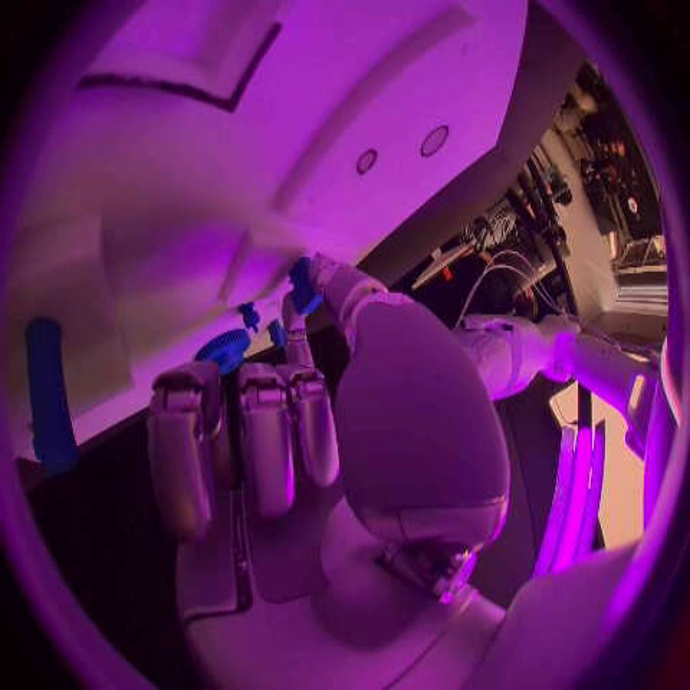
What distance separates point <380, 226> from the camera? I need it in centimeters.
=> about 16.5 cm
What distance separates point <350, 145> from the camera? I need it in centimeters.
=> about 6.7 cm
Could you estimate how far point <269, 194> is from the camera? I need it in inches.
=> about 3.0 in
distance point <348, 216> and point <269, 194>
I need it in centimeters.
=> about 6.1 cm
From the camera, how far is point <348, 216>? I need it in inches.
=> about 4.7 in
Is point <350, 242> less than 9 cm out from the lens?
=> no
